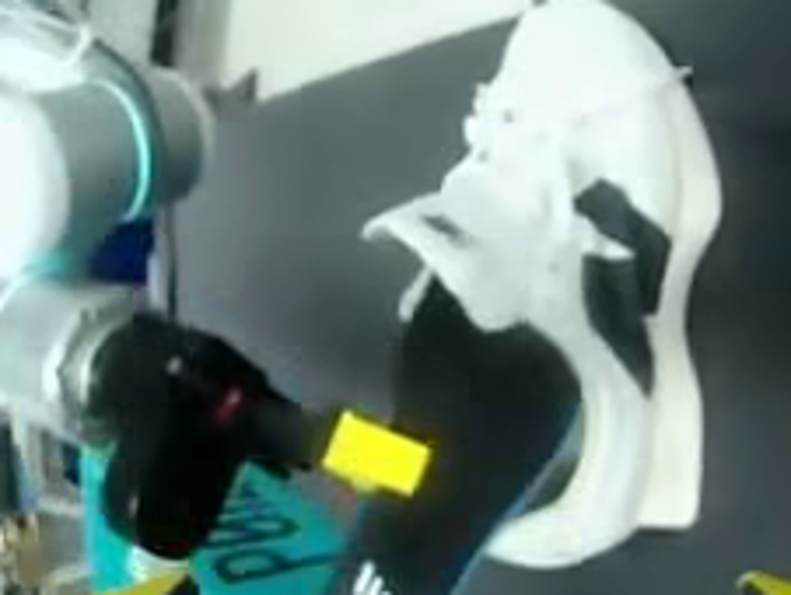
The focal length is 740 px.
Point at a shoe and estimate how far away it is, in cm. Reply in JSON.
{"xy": [575, 222], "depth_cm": 33.0}
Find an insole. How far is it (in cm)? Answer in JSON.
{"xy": [488, 397], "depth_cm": 31.5}
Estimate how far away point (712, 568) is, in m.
0.352
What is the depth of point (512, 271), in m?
0.310
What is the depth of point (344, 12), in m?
1.999
